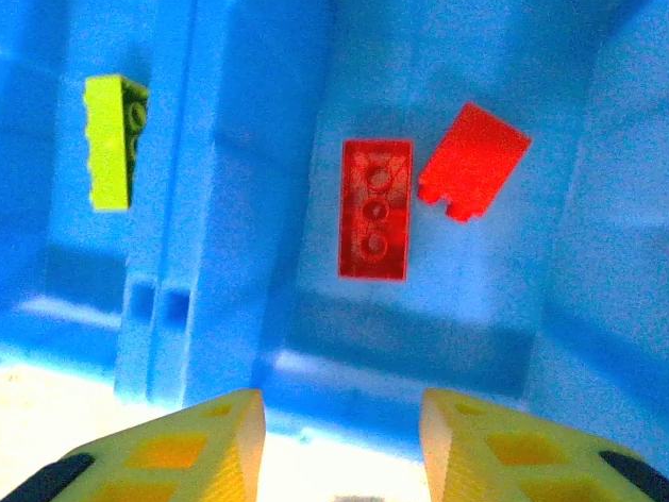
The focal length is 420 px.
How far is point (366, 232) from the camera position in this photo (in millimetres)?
195

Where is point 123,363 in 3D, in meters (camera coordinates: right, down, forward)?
(-0.061, 0.033, 0.120)

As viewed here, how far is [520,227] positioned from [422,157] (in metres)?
0.06

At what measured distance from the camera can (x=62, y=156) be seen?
0.24 meters

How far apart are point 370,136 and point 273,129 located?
0.07m

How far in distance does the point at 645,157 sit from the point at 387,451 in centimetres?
14.4

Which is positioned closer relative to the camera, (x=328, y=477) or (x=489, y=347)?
(x=489, y=347)

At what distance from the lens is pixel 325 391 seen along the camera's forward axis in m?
0.20

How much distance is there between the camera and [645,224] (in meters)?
0.13

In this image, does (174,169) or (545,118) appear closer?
(174,169)

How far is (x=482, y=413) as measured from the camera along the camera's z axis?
7.6 centimetres

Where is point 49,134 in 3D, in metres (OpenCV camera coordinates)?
(-0.160, -0.065, 0.233)

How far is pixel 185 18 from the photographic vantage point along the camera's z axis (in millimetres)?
108

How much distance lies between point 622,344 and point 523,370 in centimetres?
8.1

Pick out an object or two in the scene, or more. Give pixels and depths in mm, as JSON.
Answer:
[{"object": "bumpy lime brick", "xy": [111, 145], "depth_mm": 200}]

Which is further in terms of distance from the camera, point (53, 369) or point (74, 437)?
point (74, 437)

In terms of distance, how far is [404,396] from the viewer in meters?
0.21

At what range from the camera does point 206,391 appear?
135 mm
